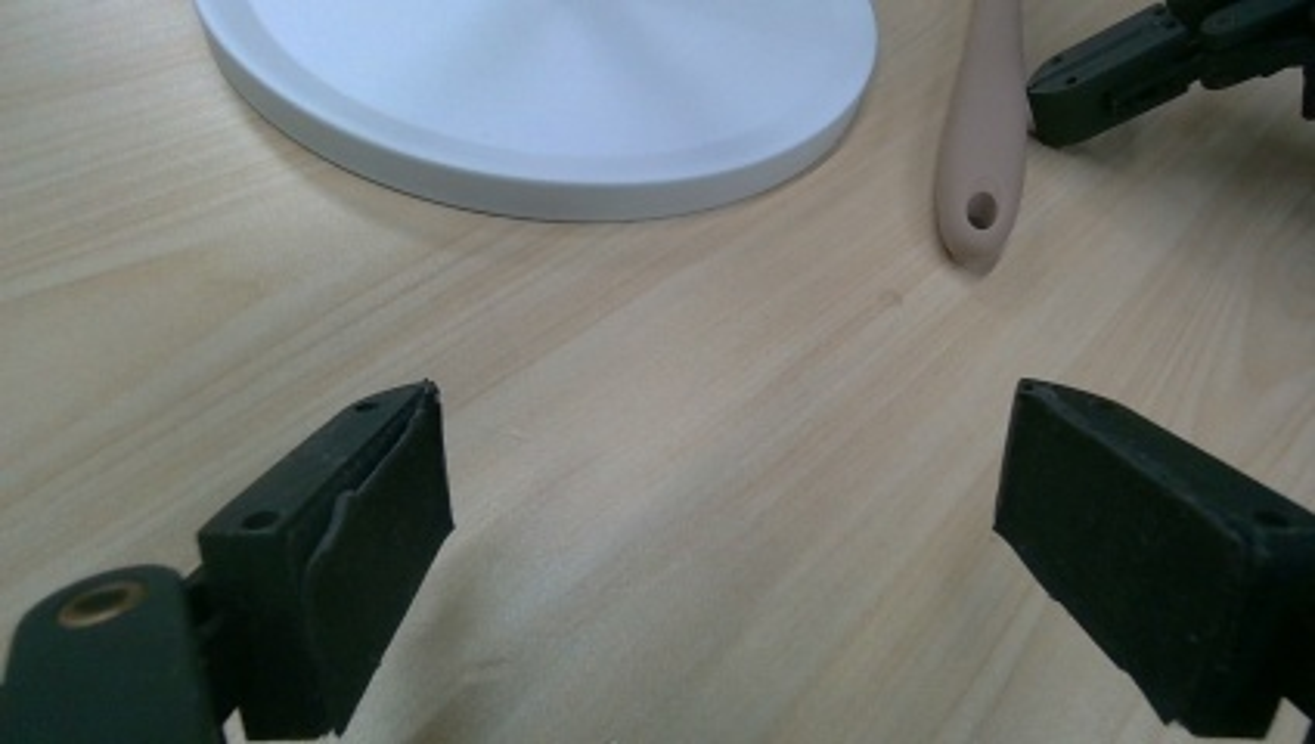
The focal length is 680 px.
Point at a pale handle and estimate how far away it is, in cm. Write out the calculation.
Pixel: (978, 172)
Edges: (946, 129), (1026, 139)
Size in pixels = sqrt((1026 - 946)^2 + (139 - 129)^2) = 81 px
True size: about 2.3 cm
Distance from the camera = focal length * true size / size in pixels = 680 * 2.3 / 81 = 19.3 cm
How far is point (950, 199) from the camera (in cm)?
18.5
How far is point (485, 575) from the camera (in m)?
0.123
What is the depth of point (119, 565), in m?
0.114
